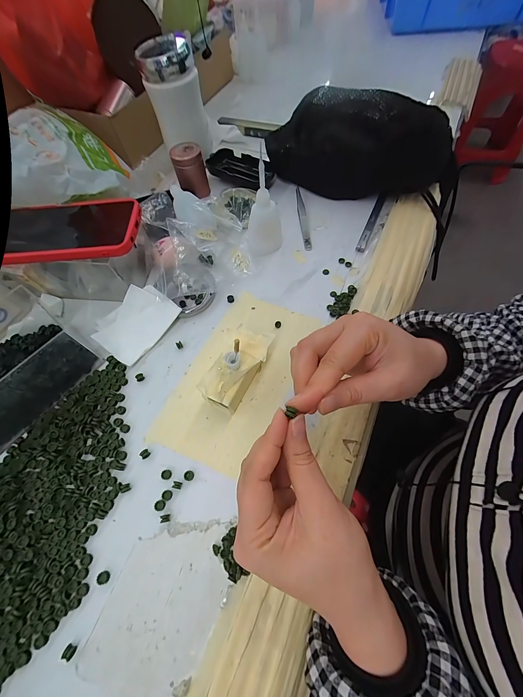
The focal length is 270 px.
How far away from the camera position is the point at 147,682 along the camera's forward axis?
0.648ft

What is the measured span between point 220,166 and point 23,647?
60.4cm

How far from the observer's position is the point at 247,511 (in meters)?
0.156

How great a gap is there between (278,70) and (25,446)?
90.8 centimetres

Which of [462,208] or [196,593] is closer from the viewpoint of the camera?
[196,593]

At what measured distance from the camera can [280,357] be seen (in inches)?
11.91

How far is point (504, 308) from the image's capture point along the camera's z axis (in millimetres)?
307

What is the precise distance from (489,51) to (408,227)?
176.9cm

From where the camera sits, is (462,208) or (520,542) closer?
(520,542)

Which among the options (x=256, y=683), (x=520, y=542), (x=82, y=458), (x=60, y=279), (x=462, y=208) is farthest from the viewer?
(x=462, y=208)

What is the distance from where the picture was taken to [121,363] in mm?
307

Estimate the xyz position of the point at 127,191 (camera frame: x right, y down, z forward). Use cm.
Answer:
(-19.5, -22.8, 39.5)

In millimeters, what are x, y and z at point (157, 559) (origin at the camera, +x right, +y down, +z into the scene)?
(-88, 178, 228)

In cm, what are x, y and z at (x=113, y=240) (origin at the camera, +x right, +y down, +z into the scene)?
(-21.4, -15.6, 39.1)

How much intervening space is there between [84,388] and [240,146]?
19.30 inches

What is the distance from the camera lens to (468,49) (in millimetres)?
680

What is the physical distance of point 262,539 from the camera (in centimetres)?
15.1

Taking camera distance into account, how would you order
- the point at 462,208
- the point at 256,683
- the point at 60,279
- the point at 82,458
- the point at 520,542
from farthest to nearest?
the point at 462,208 > the point at 60,279 > the point at 82,458 > the point at 256,683 > the point at 520,542

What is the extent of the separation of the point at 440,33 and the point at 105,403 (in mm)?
1090

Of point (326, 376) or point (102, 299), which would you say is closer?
point (326, 376)

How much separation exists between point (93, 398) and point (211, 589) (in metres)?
0.210

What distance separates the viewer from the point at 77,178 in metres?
0.341

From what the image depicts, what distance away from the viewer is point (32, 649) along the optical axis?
206mm
